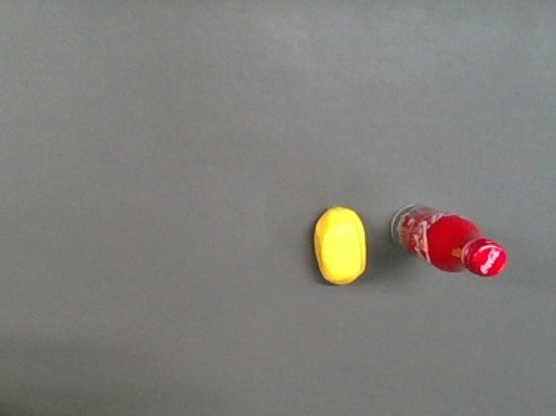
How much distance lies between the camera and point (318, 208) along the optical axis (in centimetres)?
62.2

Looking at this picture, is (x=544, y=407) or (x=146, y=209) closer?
(x=146, y=209)

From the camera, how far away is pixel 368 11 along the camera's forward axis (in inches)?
23.98

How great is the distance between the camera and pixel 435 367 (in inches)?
25.74

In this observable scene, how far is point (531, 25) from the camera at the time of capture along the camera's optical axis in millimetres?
629

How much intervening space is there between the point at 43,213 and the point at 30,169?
49 mm

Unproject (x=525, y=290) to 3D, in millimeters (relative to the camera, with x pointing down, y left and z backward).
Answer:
(93, -272, -656)

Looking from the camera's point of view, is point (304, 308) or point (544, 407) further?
point (544, 407)

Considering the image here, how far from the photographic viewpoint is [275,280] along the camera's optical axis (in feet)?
2.049

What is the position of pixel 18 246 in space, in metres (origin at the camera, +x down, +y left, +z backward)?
(0.041, 0.281, -0.591)

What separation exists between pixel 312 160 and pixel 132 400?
333 mm

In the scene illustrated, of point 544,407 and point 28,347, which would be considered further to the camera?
point 544,407

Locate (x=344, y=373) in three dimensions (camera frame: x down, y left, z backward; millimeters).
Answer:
(188, -74, -643)

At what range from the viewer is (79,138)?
58.8 cm

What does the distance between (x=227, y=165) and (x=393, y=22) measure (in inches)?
8.75

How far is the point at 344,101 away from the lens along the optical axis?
0.615 m

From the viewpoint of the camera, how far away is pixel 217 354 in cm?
62.5

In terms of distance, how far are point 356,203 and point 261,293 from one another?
141 mm

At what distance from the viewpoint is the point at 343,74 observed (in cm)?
61.2

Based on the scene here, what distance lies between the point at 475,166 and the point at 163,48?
0.350 meters

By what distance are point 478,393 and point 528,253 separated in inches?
6.58
